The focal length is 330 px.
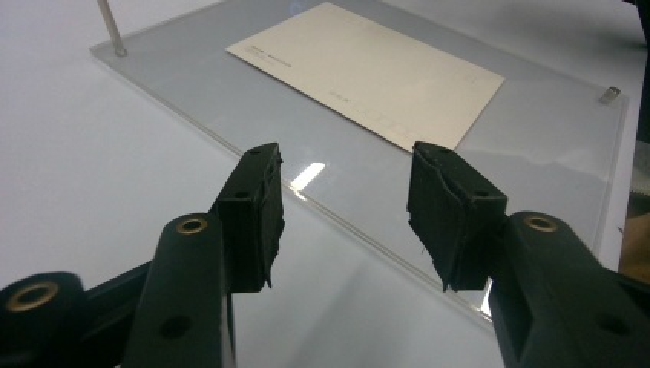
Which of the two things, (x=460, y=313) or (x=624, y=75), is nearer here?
(x=460, y=313)

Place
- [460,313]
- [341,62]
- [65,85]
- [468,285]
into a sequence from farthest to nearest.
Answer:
[341,62], [65,85], [460,313], [468,285]

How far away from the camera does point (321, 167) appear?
0.193m

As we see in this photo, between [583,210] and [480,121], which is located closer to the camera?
[583,210]

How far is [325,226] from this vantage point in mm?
168

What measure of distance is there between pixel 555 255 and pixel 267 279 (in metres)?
0.064

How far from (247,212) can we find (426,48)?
278 mm

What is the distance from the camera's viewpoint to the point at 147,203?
6.51 inches

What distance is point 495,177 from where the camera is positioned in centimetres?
20.2

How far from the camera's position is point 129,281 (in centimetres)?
6.9

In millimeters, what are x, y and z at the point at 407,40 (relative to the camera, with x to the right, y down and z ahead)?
(75, -131, 303)

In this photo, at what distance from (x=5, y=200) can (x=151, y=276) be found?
0.157 metres

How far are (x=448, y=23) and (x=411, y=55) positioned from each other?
3.51 inches

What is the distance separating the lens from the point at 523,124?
0.239 meters

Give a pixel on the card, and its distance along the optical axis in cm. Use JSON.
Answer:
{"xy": [368, 69], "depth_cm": 26.4}

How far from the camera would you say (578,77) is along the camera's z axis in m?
0.291

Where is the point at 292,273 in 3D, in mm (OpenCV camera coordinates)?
(-15, 40, 150)

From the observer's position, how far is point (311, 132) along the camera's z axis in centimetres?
21.1

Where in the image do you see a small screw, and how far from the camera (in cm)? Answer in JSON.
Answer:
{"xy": [610, 94], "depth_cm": 27.1}
